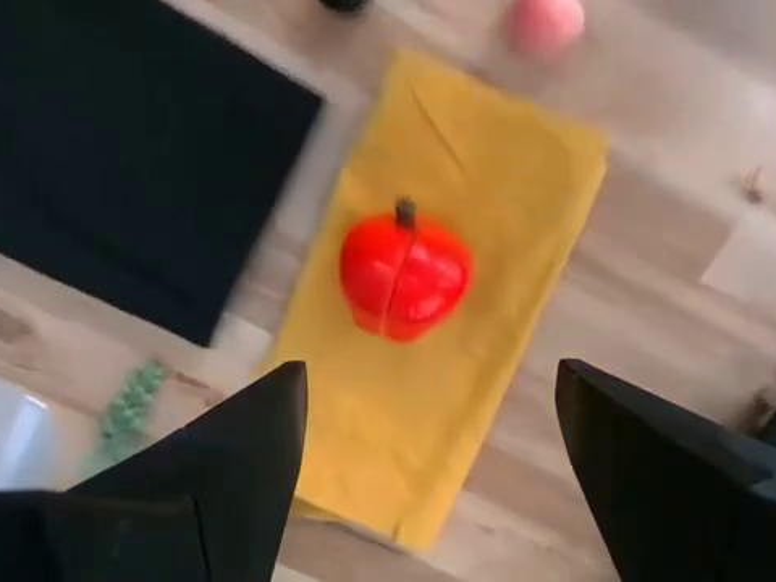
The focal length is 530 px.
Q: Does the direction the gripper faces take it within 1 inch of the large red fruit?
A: yes
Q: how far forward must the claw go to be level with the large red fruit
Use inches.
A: 4.5 inches
